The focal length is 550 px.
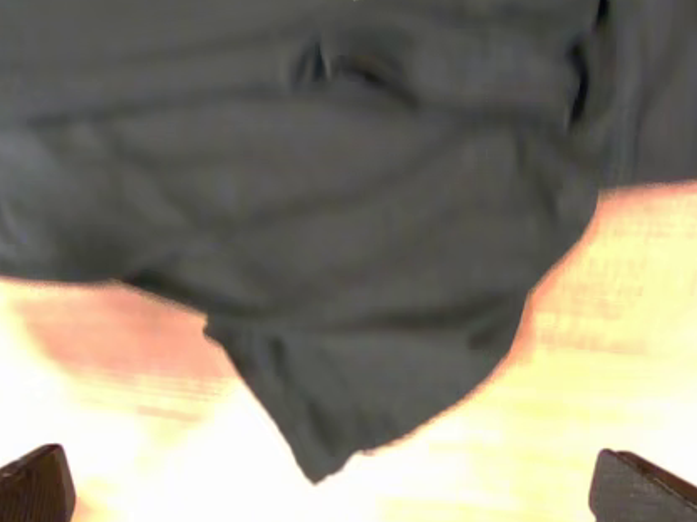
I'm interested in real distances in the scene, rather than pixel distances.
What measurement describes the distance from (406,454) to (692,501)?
309 millimetres

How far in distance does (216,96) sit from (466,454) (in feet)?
0.959

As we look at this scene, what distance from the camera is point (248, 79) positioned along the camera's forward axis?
36.4 centimetres

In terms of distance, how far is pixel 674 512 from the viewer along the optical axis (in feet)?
0.240

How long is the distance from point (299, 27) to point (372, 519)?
1.106ft

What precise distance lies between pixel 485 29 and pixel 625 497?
0.284 metres

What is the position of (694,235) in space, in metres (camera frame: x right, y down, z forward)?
(0.184, -0.014, 0.289)

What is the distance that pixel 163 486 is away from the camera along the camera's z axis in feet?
1.456

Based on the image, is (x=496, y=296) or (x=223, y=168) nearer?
(x=496, y=296)

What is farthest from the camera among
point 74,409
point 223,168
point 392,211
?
point 74,409

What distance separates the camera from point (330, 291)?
0.366m

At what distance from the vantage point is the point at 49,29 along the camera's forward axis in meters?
0.415

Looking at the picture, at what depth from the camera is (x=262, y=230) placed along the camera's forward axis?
377mm

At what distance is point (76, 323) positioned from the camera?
450mm

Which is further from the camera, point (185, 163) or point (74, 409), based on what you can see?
point (74, 409)

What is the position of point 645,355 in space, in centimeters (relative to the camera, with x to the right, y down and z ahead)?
(16.8, 5.3, 30.5)

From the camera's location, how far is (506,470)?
1.122 feet

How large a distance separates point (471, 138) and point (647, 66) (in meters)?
0.096

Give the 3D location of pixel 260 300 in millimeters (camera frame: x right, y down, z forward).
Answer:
(-62, 28, 385)

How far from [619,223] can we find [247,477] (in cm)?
31.5

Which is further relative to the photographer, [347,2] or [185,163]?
[185,163]

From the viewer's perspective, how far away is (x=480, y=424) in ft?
1.128

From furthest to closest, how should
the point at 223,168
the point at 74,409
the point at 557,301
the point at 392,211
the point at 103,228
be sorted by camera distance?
the point at 74,409 → the point at 103,228 → the point at 223,168 → the point at 392,211 → the point at 557,301
